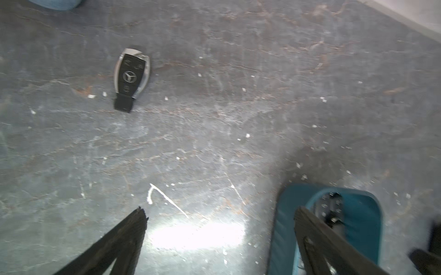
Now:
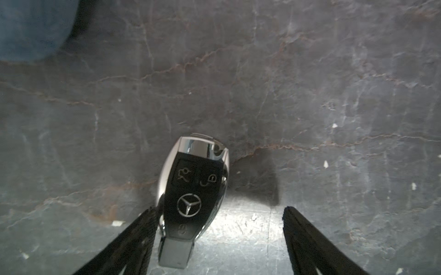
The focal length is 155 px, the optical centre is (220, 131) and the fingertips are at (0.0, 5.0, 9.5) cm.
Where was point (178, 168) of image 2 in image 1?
[124, 59]
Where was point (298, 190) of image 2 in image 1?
[187, 86]
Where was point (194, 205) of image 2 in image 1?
[132, 77]
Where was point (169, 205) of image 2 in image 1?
[120, 75]
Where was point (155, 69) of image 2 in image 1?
[115, 24]
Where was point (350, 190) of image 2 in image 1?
[213, 88]
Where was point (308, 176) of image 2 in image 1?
[191, 79]
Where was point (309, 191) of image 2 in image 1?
[193, 87]
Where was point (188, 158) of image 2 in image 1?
[129, 56]
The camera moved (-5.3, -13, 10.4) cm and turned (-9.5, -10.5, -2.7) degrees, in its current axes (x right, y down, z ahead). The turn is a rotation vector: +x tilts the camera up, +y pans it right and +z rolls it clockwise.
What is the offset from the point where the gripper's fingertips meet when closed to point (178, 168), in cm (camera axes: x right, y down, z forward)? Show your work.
In image 1: (124, 59)
Lens distortion: small
Corrected for the turn = (124, 59) rotated by (9.5, 10.5, 2.7) degrees = (157, 30)
Parallax in y = 30 - 168 = -138 px
Pixels from centre = 30 - 131 = -101 px
Depth = (focal length × move down - pixels from centre × move ahead) / parallax = (155 × (-13) - (-101) × 10.4) / (-138) = (-2015 - (-1050.4)) / (-138) = -964.6 / (-138) = 7.0 cm
Right of the camera = (x - centre x) × depth / focal length = (178 - 220) × 7.0 / 155 = -1.9 cm
Down from the camera = (y - centre y) × depth / focal length = (168 - 131) × 7.0 / 155 = 1.7 cm
From the fingertips = (right, down, depth) - fingertips = (-1.9, 1.7, 7.0) - (0.0, 5.0, 9.5) = (-1.9, -3.3, -2.5) cm
Would the fingertips close on that exact spot? no
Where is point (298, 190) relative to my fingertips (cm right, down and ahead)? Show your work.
In image 1: (187, 86)
Lens distortion: small
Corrected for the turn = (187, 86) rotated by (9.5, 10.5, 2.7) degrees = (218, 57)
Parallax in y = 57 - 190 = -133 px
Pixels from centre = 57 - 131 = -74 px
Depth = (focal length × move down - pixels from centre × move ahead) / parallax = (155 × (-13) - (-74) × 10.4) / (-133) = (-2015 - (-769.6)) / (-133) = -1245.4 / (-133) = 9.4 cm
Right of the camera ≈ 4.8 cm
Down from the camera ≈ 3.3 cm
From the fingertips = (right, down, depth) - fingertips = (4.8, 3.3, 9.4) - (0.0, 5.0, 9.5) = (4.8, -1.7, -0.1) cm
Would the fingertips close on that exact spot? maybe
